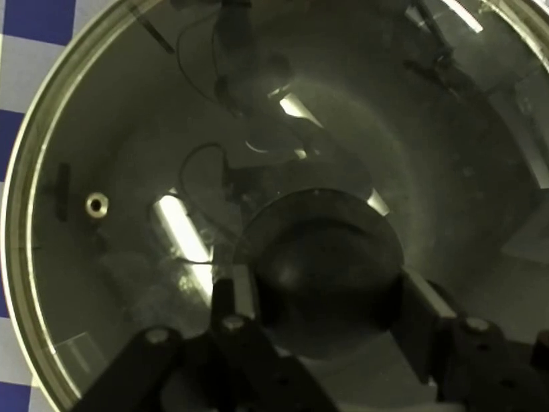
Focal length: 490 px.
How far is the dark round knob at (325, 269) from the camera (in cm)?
16.2
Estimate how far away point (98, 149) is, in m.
0.209
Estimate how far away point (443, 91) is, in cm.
20.2
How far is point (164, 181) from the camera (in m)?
0.210
